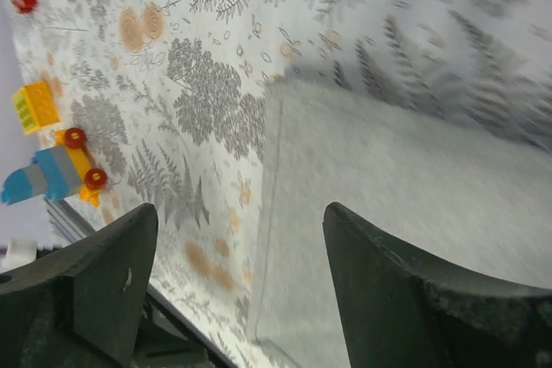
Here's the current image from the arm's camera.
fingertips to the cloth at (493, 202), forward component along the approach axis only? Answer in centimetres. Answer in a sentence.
The axial distance from the jaws to the cloth at (493, 202) is 1.8 cm.
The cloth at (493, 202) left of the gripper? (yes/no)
No
